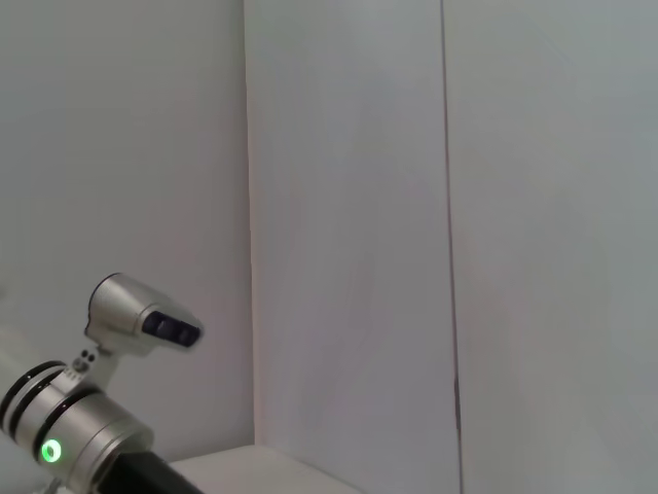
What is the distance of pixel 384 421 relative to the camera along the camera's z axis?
695 mm

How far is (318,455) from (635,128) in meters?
0.54

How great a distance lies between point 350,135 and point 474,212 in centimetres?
21.1

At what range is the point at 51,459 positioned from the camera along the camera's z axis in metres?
0.41

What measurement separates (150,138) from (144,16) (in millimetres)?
157

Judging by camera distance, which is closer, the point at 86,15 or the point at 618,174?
the point at 618,174

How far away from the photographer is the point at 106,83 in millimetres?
790

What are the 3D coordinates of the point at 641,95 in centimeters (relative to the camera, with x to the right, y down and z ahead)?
(22.7, -11.5, 46.7)

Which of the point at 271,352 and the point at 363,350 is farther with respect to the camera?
the point at 271,352

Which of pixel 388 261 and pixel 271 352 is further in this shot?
pixel 271 352

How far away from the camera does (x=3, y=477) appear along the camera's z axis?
720mm

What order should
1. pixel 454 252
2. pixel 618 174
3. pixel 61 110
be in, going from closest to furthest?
pixel 618 174, pixel 454 252, pixel 61 110

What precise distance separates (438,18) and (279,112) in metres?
0.29

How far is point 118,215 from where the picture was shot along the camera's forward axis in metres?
0.80

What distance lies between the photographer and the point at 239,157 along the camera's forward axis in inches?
35.34

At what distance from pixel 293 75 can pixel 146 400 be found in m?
0.47

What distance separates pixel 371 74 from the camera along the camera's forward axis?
0.70m

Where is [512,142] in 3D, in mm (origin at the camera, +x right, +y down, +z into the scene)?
(157, -95, 555)

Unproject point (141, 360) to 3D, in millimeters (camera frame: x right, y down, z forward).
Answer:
(-253, 145, 815)

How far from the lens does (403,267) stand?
66.8 centimetres

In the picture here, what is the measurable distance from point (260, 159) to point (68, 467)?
55.8cm

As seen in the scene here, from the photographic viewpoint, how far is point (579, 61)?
50.6 cm

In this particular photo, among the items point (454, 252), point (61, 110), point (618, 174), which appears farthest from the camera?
point (61, 110)
